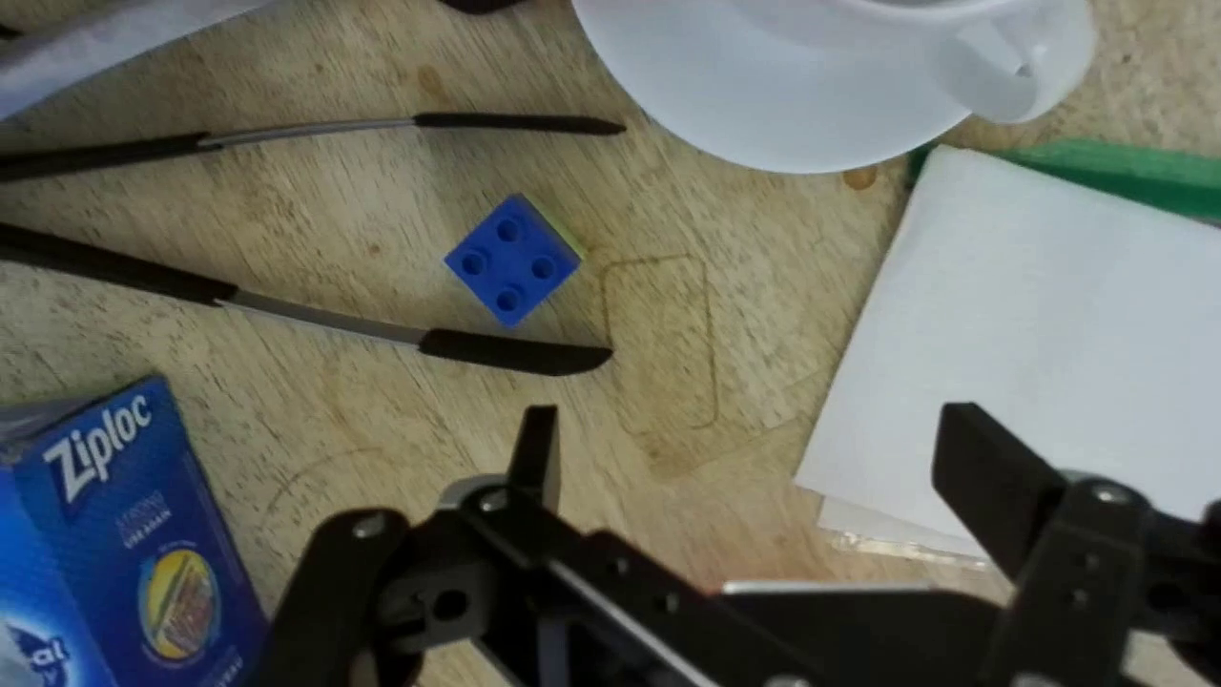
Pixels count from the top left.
the blue block seen at (515, 259) ↔ the Ziploc box seen at (129, 607) distance: 18 centimeters
the blue block seen at (515, 259) physical width: 3 centimeters
range to the blue block seen at (515, 259): 23 centimeters
